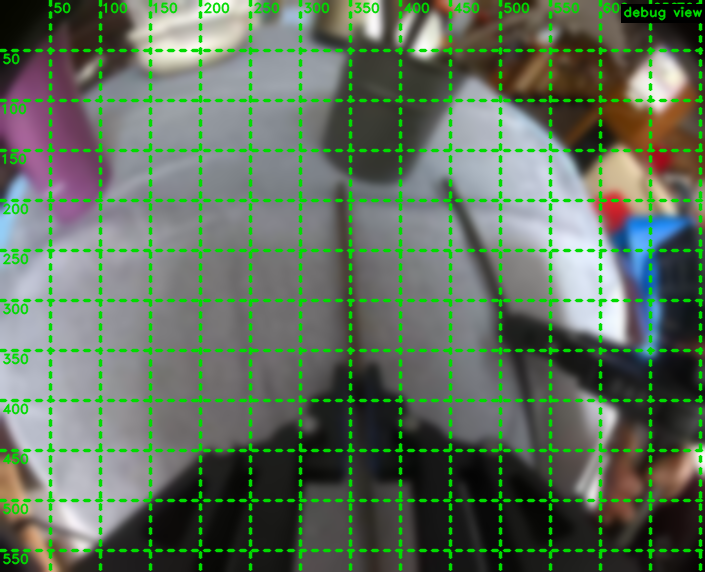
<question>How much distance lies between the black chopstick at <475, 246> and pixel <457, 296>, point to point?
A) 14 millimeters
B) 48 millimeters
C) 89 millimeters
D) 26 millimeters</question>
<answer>B)</answer>
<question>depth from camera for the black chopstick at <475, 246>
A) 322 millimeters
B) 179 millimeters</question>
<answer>B)</answer>
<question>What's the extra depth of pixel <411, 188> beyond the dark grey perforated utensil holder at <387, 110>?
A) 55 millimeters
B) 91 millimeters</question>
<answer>A)</answer>
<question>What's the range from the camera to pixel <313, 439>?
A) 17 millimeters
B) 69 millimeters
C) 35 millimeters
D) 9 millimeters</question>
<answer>B)</answer>
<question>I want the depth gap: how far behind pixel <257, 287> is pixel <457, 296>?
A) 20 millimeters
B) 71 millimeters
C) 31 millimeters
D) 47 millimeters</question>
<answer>C)</answer>
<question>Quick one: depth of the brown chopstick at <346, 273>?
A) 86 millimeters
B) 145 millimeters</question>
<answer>B)</answer>
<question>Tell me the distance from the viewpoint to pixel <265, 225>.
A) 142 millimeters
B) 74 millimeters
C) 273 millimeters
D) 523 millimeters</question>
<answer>A)</answer>
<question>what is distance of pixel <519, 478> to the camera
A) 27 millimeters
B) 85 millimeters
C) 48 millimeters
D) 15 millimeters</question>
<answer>C)</answer>
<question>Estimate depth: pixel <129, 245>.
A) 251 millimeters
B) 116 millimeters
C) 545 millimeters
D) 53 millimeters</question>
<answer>B)</answer>
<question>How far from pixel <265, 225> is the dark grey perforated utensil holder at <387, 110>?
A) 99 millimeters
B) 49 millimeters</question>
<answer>A)</answer>
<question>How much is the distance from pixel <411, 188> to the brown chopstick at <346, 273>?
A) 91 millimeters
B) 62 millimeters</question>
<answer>A)</answer>
